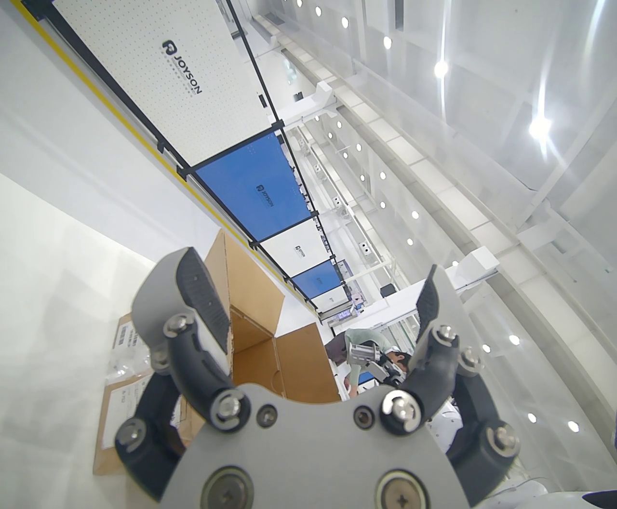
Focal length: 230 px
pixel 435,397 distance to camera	6.4 centimetres
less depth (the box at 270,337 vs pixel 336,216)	the box at 270,337
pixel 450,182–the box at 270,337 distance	629.7 centimetres
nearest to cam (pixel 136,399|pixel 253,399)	pixel 253,399
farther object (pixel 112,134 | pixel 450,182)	pixel 450,182
